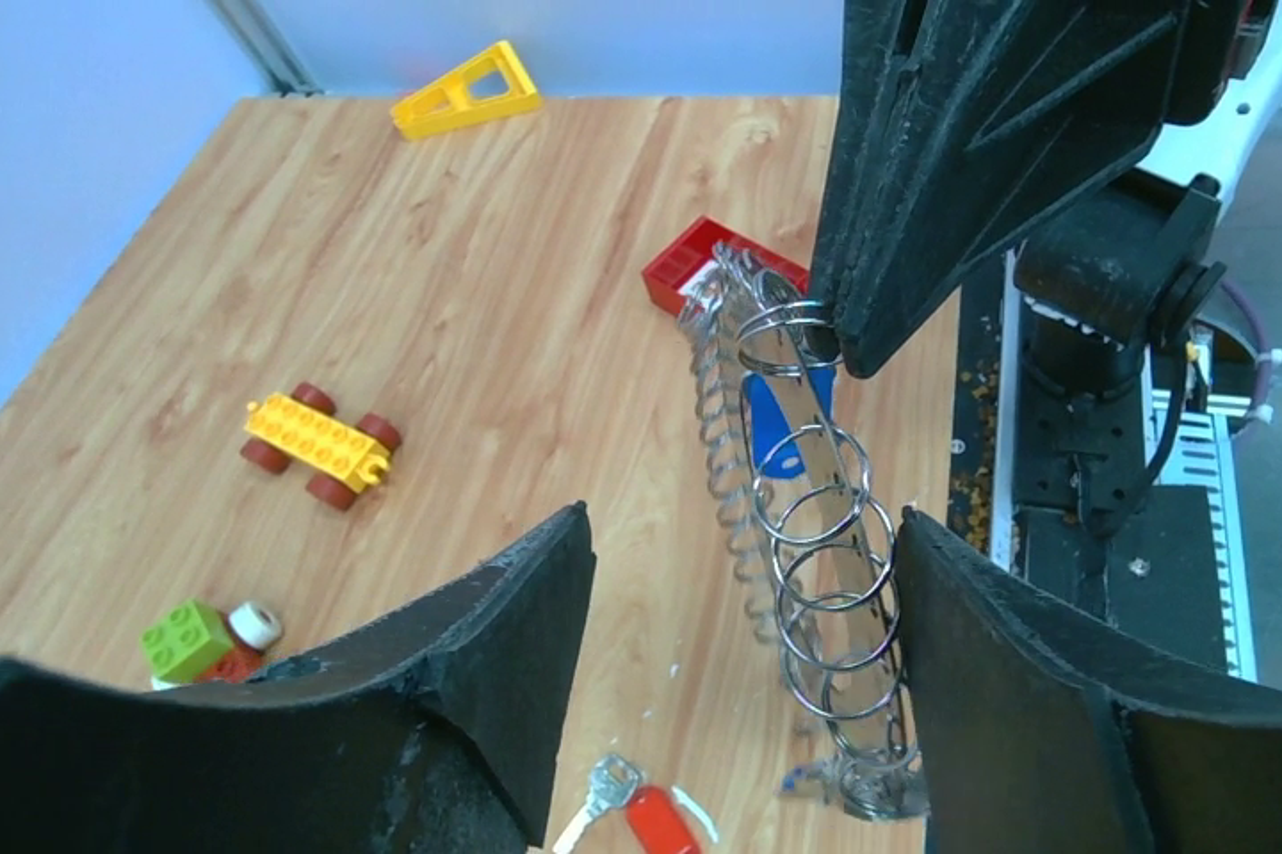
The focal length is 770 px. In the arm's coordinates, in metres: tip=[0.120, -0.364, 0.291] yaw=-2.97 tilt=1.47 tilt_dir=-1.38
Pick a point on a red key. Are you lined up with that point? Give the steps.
Red key: at (656, 822)
Going straight down, the gripper lands at: (833, 770)
Gap right in the image ≈ -0.087 m
Gap up in the image ≈ -0.023 m
Image right, in the arm's axes = (cos(yaw), sin(yaw)) = (cos(-2.97), sin(-2.97)) = (-0.985, -0.171)
Image up, in the arm's axes = (-sin(yaw), cos(yaw)) = (0.171, -0.985)
Move = gap right × image right + gap up × image up = -0.087 × (-0.985, -0.171) + (-0.023) × (0.171, -0.985) = (0.082, 0.038) m
New position = tip + move = (0.120, -0.364) + (0.082, 0.038) = (0.202, -0.326) m
Length of the move = √(0.082² + 0.038²) = 0.090 m
Lined up (within 0.02 m)? 0.090 ≥ 0.02, so no
